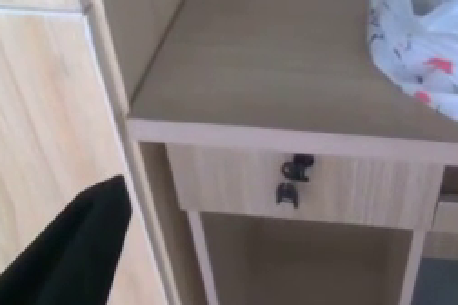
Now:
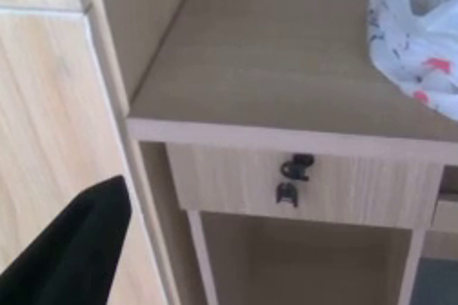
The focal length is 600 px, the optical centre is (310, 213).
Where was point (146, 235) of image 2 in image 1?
[146, 235]
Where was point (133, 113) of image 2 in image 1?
[133, 114]
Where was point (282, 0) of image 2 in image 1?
[283, 0]
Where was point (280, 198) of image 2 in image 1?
[281, 199]
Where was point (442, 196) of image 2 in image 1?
[443, 197]
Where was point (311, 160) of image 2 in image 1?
[312, 161]
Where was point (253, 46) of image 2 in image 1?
[253, 46]
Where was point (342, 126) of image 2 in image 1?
[343, 126]
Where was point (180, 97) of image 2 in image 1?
[180, 97]
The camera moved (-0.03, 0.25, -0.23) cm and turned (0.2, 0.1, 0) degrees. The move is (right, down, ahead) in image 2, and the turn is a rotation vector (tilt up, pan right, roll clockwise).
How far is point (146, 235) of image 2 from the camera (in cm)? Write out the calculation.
Same point in image 1: (146, 235)
Lens distortion: small
Corrected for the turn = (146, 235) rotated by (-0.2, -0.1, 0) degrees = (145, 237)
Shift in y = 237 - 235 = 2 px, too small to triangulate
Estimated depth ~ 65.7 cm
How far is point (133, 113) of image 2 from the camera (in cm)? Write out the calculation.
Same point in image 1: (133, 114)
Lens distortion: small
Corrected for the turn = (133, 114) rotated by (-0.2, -0.1, 0) degrees = (132, 116)
Shift in y = 116 - 113 = 3 px, too small to triangulate
Estimated depth ~ 54.5 cm
